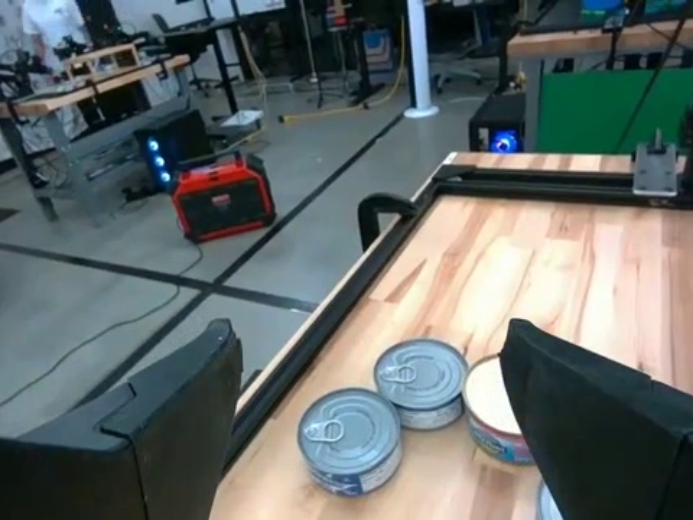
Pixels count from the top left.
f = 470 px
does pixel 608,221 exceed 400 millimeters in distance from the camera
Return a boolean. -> true
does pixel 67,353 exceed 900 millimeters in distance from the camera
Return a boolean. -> true
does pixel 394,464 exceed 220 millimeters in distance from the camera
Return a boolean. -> true
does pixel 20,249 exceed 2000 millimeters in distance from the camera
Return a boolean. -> true
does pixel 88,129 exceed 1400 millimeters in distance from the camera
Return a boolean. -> true
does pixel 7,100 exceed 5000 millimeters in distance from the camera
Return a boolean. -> false
